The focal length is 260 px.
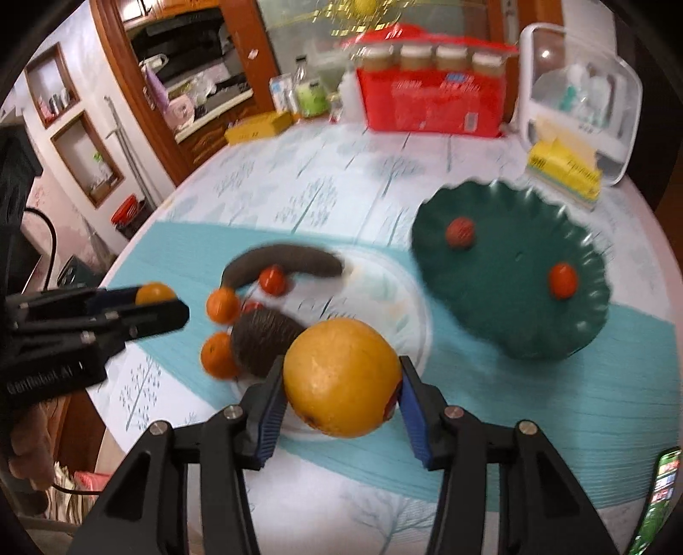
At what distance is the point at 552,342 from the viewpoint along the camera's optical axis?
166 millimetres

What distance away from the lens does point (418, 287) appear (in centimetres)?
24.6

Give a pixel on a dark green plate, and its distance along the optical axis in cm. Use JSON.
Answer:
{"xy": [512, 282], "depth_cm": 21.9}

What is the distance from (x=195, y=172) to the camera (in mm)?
572

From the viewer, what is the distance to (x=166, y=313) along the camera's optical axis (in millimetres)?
114

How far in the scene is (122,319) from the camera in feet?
0.277

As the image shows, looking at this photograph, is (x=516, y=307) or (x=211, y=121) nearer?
(x=516, y=307)

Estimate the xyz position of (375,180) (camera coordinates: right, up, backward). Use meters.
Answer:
(0.048, 0.169, -0.360)

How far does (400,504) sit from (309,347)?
0.154 metres

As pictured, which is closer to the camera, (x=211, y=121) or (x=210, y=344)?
(x=210, y=344)

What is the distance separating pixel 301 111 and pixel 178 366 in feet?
2.164

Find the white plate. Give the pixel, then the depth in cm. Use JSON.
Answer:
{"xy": [397, 299], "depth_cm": 24.3}

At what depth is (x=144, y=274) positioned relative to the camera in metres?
0.362

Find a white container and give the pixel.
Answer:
[576, 98]

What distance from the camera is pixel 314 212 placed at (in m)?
0.341

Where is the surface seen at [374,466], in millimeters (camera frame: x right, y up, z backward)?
(24, -130, -165)

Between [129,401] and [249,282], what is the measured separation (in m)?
0.230

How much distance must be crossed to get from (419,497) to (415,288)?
18.7 cm

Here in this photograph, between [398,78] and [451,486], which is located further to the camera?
[398,78]

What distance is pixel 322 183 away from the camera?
382mm
